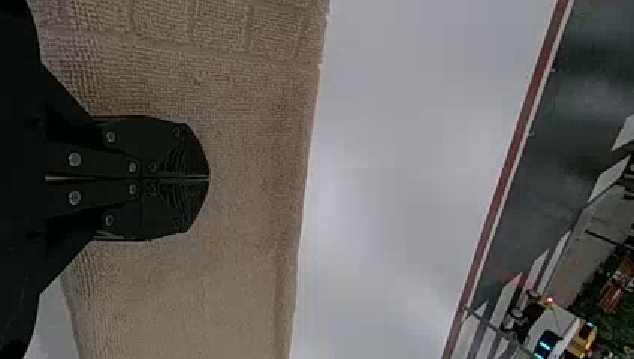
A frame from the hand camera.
**Question:** Is it more than 1 meter from the camera to pixel <585, 20>? Yes or no?
**Answer:** yes

**Question:** Which is closest to the camera between pixel <619, 178> and pixel <506, 271>?
**Answer:** pixel <506, 271>

**Question:** Estimate the distance that separates pixel <168, 317> and pixel <274, 311>.
**Answer:** about 0.1 meters

**Question:** How far off is pixel <585, 20> from pixel <506, 271>?
**Answer:** about 2.7 meters

**Question:** Work out how far pixel <576, 319> is from pixel <382, 214>.
**Answer:** about 5.7 meters

**Question:** Tell me how much more distant pixel <576, 319> is than pixel <168, 317>.
**Answer:** about 4.2 meters

**Question:** Need depth of pixel <382, 214> from the camera.
**Answer:** about 0.3 meters

